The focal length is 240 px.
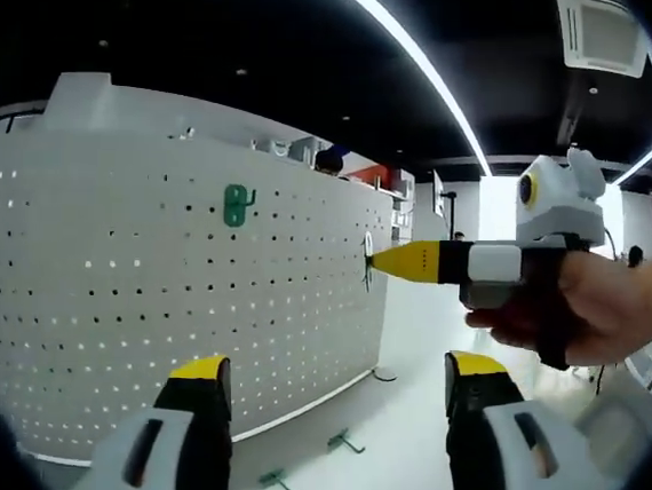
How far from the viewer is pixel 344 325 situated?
0.39 meters

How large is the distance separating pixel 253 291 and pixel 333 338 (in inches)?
6.80

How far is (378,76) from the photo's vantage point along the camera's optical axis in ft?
7.45

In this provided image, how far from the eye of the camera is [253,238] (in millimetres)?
258

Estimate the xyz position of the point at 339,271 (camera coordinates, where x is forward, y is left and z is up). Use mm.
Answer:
(364, -20, -41)

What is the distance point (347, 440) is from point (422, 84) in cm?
321.3

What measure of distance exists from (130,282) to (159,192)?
8.5 cm

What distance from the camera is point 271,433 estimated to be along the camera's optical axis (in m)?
0.27

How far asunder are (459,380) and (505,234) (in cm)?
557.3

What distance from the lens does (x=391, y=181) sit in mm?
4693

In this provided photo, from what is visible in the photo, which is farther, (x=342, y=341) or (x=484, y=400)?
(x=342, y=341)

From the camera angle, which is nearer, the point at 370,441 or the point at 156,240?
the point at 156,240

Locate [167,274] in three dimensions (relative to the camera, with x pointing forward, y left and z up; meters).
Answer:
(0.191, 0.149, -0.027)

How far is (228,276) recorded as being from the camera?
0.24 meters

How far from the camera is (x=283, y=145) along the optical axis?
267.1cm

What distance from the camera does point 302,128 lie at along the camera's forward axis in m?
3.29
